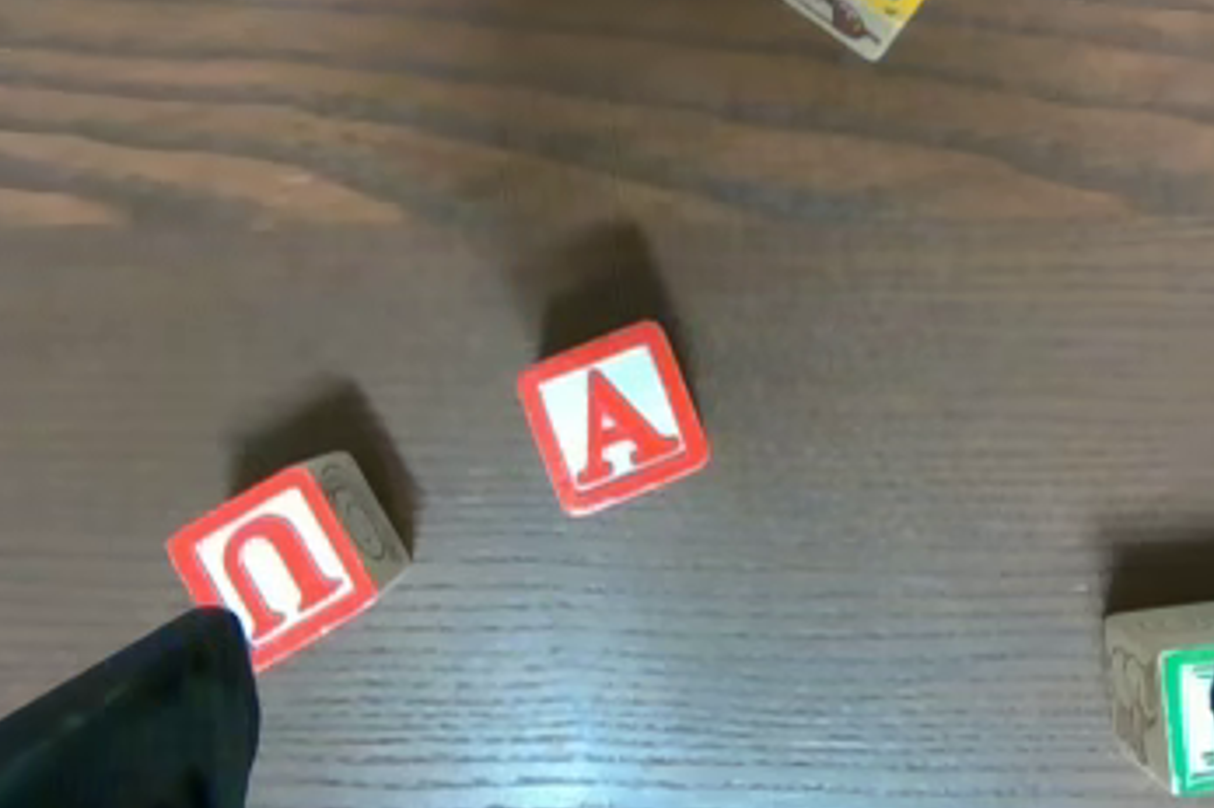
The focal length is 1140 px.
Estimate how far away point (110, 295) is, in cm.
24.7
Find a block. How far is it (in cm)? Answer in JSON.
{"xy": [610, 414], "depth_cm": 21.9}
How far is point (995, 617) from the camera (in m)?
0.25
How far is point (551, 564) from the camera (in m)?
0.25
